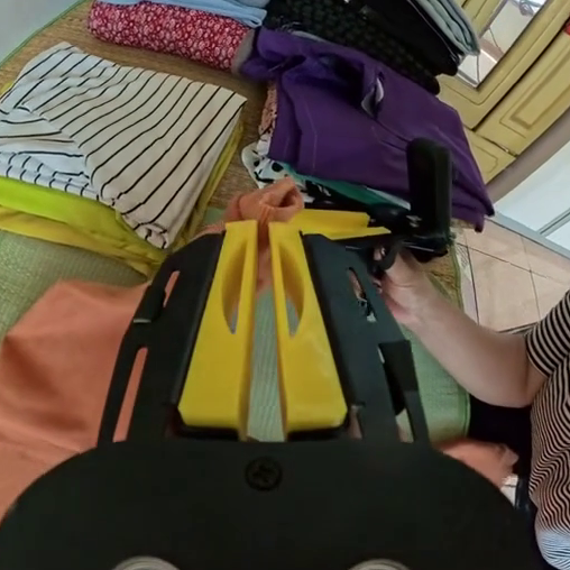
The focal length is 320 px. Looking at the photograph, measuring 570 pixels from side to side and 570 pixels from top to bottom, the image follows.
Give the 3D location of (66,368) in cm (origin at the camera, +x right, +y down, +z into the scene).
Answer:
(-26.4, 11.2, 32.7)

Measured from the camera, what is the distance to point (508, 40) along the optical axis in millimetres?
835

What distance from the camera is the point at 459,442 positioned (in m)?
0.46

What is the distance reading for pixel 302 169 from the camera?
409 millimetres

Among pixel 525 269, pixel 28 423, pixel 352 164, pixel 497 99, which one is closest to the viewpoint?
pixel 28 423

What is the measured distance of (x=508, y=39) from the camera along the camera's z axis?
0.83 m

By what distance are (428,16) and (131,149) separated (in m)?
0.69

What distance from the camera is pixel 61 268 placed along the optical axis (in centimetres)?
37.3

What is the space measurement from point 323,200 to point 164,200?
26.1cm

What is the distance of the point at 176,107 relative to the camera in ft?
1.44

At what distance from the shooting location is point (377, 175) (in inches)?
17.46

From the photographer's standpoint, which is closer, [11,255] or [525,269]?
[11,255]

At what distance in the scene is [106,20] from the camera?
18.10 inches

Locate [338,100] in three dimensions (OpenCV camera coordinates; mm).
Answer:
(94, -304, 463)

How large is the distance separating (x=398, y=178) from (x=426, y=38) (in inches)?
16.84

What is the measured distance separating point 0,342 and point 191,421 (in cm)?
43.2

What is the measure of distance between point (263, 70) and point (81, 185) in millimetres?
404

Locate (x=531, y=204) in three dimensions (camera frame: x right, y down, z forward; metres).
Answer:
(1.605, -0.451, 1.641)

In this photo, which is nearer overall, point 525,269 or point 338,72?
point 338,72

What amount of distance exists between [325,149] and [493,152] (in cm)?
159.3

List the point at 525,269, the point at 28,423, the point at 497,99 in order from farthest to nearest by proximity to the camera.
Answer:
1. the point at 525,269
2. the point at 497,99
3. the point at 28,423

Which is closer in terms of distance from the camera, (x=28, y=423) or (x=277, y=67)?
(x=28, y=423)

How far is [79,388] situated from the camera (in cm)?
32.4
